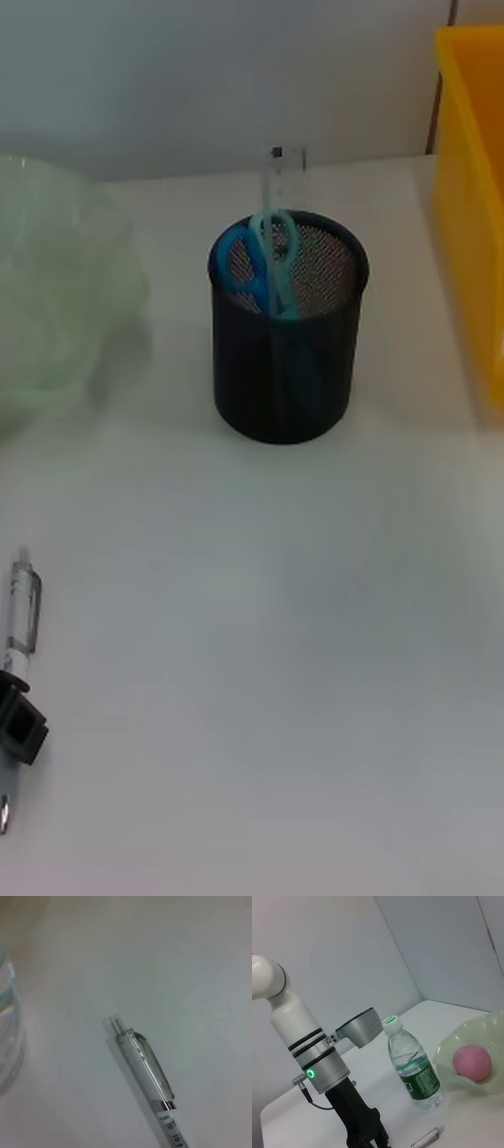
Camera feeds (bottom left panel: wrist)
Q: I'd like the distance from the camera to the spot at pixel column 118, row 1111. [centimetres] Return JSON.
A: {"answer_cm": 18}
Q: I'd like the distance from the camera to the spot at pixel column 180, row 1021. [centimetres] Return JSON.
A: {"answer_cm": 20}
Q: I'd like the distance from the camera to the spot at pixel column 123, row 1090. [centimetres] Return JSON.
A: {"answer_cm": 19}
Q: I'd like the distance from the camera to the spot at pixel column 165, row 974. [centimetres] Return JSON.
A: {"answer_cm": 21}
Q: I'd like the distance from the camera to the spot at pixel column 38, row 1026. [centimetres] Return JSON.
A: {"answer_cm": 18}
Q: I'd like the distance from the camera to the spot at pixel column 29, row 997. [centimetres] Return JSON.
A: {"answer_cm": 18}
